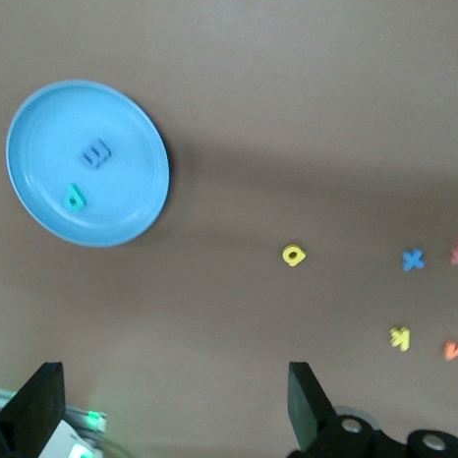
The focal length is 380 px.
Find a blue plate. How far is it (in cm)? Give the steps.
Location: (87, 158)
Opposite edges: (25, 101), (149, 225)
Size in pixels = √((149 − 25)² + (225 − 101)²) = 175 px
Real size ≈ 19.9 cm
Depth = focal length × real size / size in pixels = 380 × 19.9 / 175 = 43.2 cm
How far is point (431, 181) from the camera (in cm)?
44.5
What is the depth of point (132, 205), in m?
0.480
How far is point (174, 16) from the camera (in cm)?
40.4
